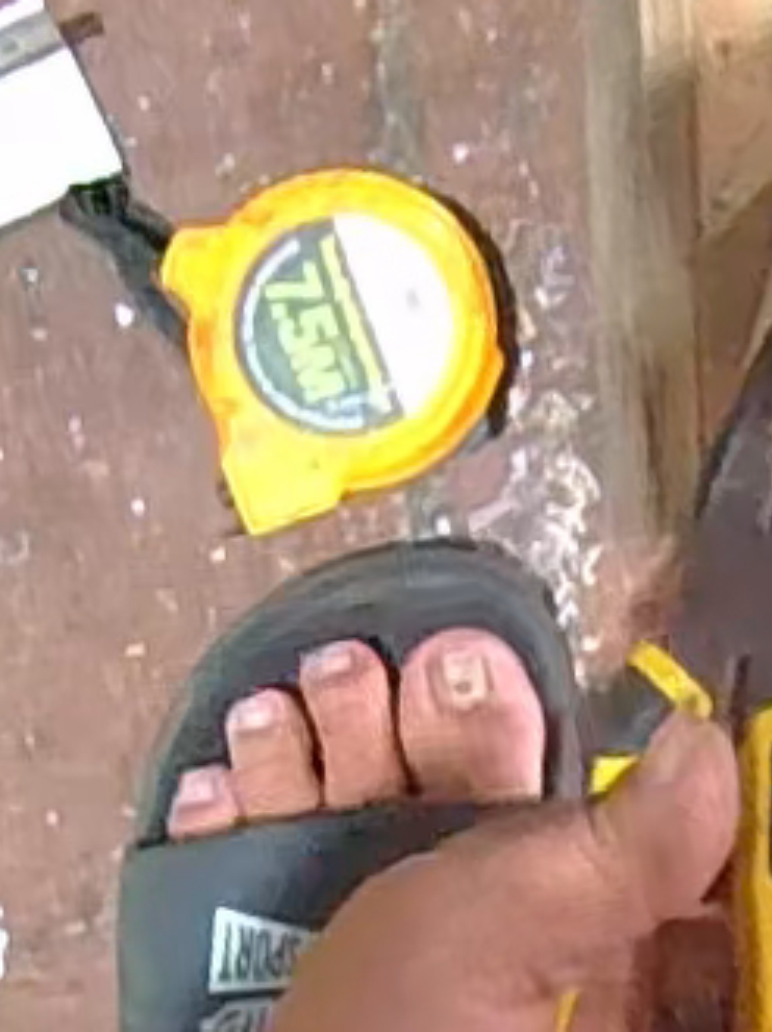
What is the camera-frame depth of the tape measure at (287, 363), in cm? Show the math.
Opposite edges: (65, 221), (473, 221)
True size across the view ~ 9.4 cm
Apparent size = 473 - 65 = 408 px
Focal length ~ 1750 px
Distance = focal length * true size / apparent size = 1750 * 9.4 / 408 = 40.3 cm
